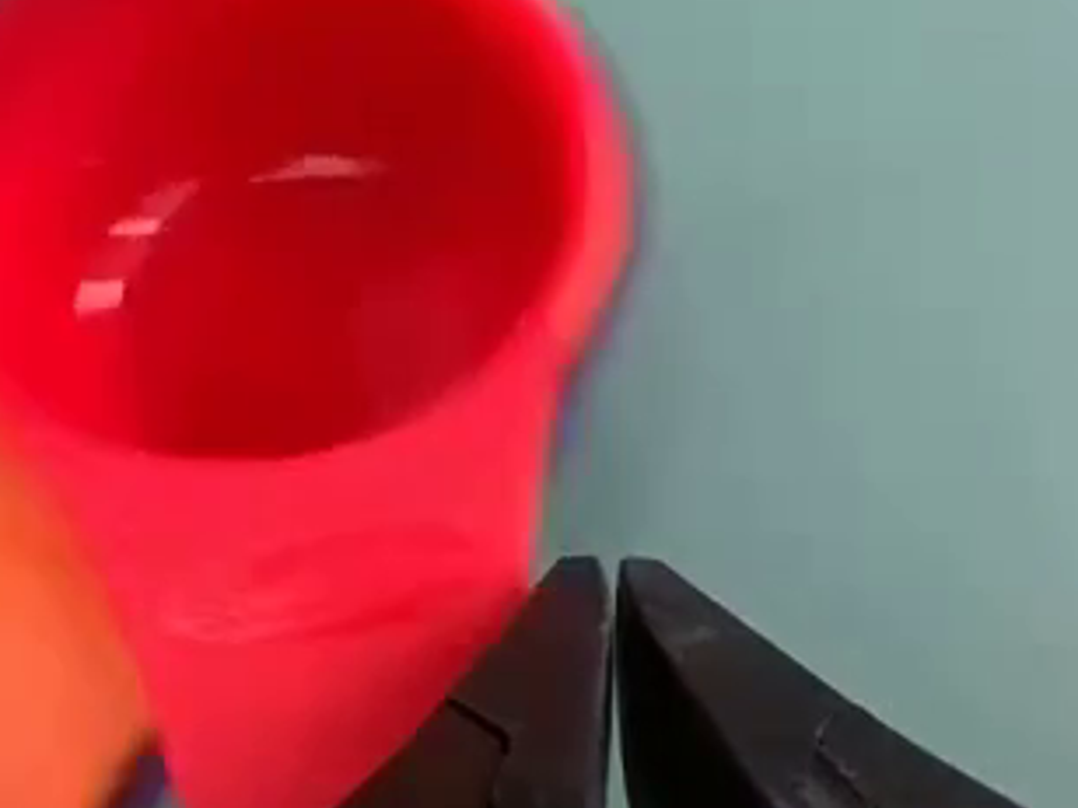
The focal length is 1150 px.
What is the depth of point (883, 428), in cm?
17.0
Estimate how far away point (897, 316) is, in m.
0.177
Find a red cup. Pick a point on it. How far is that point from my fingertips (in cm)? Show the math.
Where the fingertips would meet: at (626, 628), depth ≈ 10.9 cm
Red cup: at (243, 194), depth ≈ 13.1 cm
Ahead = object depth - fingertip depth = 13.1 - 10.9 = 2.2 cm
Right of the fingertips ≈ -4.2 cm
Down from the fingertips ≈ -4.6 cm
Straight-line distance = √(ahead² + right² + down²) = √(2.2² + (-4.2)² + (-4.6)²) = 6.6 cm
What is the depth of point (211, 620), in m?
0.093
